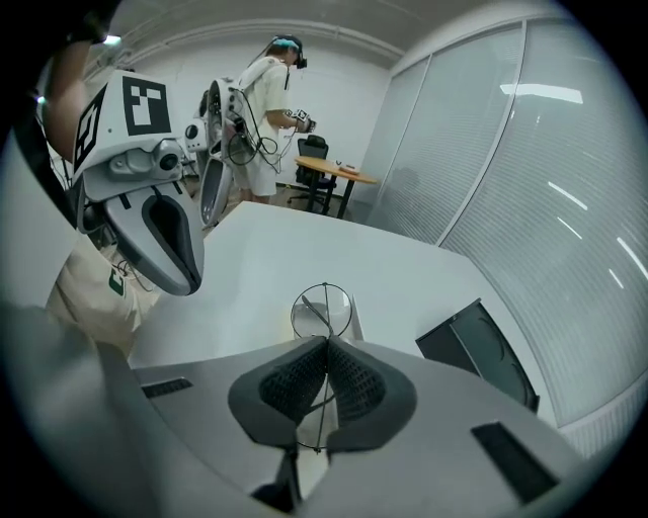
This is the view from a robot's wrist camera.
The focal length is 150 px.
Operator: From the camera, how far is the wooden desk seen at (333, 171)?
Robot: 130.1 centimeters
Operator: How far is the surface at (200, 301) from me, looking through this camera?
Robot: 18.3 centimeters
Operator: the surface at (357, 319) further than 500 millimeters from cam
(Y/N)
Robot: N
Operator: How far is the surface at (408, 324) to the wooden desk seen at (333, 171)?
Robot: 141.6 centimeters
